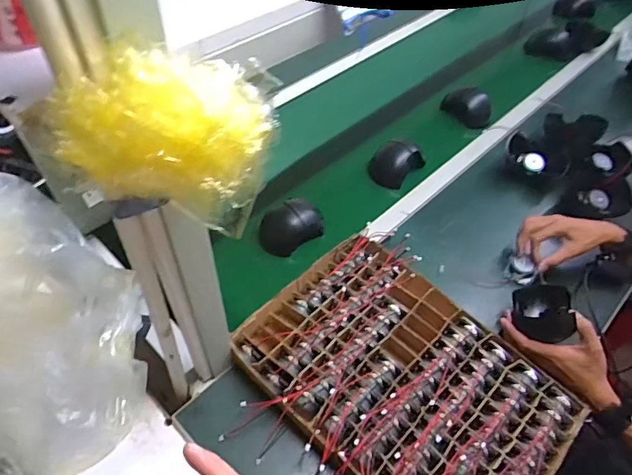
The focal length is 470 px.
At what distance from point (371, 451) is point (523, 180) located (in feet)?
2.31

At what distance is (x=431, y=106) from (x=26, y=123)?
104.9 cm

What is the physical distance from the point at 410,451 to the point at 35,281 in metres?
0.60

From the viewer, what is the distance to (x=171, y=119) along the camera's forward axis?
10.97 inches

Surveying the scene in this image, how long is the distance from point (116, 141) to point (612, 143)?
1130 mm

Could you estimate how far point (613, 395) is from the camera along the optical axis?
27.49 inches

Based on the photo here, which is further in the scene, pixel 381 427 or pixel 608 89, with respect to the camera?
pixel 608 89

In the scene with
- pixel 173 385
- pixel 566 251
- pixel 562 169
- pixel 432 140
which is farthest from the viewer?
pixel 432 140

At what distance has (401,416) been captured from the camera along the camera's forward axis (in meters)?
0.66

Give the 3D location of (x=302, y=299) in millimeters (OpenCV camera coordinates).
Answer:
(-22, 103, 777)

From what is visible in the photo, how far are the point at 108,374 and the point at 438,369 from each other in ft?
1.57

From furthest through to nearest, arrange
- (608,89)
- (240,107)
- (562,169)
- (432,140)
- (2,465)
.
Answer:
(608,89) > (432,140) > (562,169) > (2,465) > (240,107)

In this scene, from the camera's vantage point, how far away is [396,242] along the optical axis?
0.91 m

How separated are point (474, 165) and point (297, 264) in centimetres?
47.8

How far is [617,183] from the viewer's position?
1.00 m

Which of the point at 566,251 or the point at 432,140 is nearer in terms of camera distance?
the point at 566,251

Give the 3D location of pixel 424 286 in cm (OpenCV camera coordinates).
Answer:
(18.6, 8.4, 80.1)

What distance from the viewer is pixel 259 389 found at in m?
0.69

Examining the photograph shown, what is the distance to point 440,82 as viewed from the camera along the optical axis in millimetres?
1229

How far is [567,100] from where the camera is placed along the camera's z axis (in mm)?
1253

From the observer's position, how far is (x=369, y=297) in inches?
30.76

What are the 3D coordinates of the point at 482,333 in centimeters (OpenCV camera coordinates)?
(26.6, 15.2, 74.8)

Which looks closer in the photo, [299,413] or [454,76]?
[299,413]
